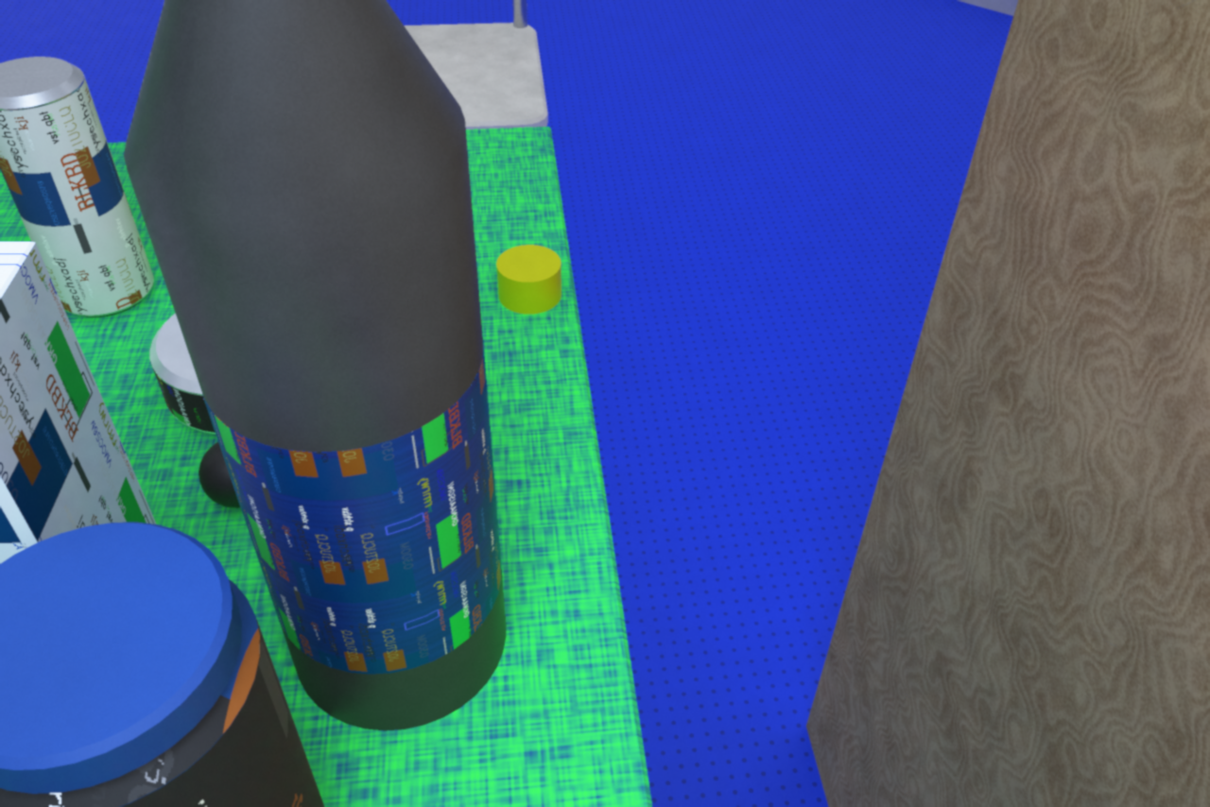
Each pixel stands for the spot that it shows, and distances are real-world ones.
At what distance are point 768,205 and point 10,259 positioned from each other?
7.402 feet

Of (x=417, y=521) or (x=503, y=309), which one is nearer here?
(x=417, y=521)

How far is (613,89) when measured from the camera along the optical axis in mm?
2859

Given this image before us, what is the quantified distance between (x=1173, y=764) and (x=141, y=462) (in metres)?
0.612

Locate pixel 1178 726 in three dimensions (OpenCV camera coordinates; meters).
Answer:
(0.343, 0.193, 0.613)

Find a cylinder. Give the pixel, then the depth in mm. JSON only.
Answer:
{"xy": [529, 279], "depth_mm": 579}

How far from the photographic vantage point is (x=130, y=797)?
0.241 meters

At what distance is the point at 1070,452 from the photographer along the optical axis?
71.2 centimetres

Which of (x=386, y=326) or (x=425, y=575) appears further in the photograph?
(x=425, y=575)

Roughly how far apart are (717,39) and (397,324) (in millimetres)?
3068

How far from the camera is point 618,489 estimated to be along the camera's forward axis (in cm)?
175.8

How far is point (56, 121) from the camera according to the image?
50.5cm

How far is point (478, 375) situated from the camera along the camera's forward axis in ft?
1.054

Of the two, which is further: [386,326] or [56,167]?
[56,167]

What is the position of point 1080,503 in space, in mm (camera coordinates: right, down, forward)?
(326, 68, 703)

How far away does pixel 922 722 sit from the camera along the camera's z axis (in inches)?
39.83

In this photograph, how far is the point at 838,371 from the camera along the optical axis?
6.541ft

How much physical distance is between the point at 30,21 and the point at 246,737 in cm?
352.9
